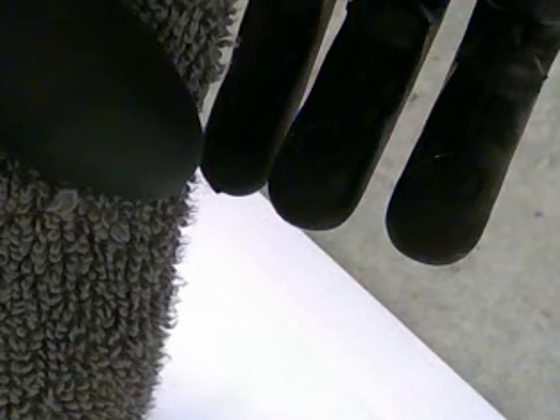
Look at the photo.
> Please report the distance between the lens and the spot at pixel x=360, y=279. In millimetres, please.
634
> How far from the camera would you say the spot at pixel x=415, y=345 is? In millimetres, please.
593
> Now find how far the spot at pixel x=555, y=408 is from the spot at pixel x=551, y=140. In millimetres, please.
211
